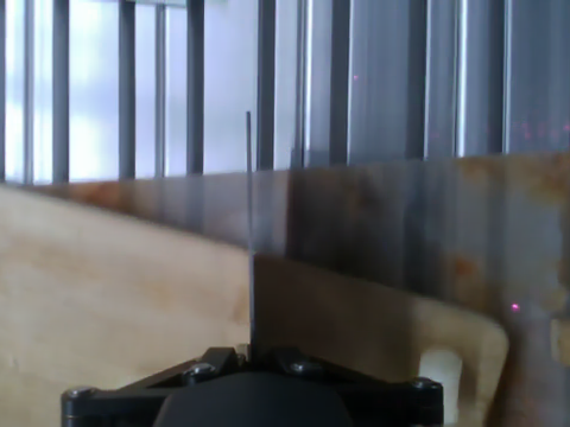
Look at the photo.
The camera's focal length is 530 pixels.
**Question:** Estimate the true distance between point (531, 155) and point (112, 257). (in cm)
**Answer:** 22.6 centimeters

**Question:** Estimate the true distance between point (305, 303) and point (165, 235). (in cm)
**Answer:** 8.2 centimeters

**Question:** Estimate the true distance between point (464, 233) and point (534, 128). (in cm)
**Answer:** 6.4 centimeters

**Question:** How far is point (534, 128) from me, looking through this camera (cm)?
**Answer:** 28.2 centimeters

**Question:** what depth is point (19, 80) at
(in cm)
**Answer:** 30.9 centimeters

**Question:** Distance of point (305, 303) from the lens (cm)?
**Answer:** 27.8 centimeters

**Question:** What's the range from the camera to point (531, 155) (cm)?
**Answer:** 28.1 centimeters

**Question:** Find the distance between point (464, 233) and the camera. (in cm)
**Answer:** 28.5 centimeters

